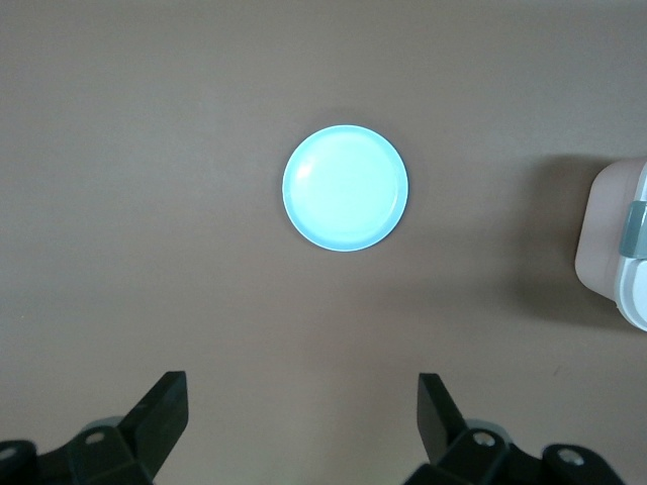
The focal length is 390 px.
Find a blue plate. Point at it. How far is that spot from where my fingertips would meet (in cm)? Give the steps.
Where the fingertips would meet: pixel (302, 394), depth: about 16.4 cm
Blue plate: pixel (346, 188), depth: about 58.9 cm
Forward = object depth - fingertip depth = 58.9 - 16.4 = 42.5 cm
Right of the fingertips: about 4.0 cm
Down from the fingertips: about -15.0 cm
Total distance = sqrt(forward^2 + right^2 + down^2) = sqrt(42.5^2 + 4.0^2 + (-15.0)^2) = 45.2 cm
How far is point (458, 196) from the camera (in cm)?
59.1
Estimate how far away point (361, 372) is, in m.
0.64
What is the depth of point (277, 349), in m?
0.64
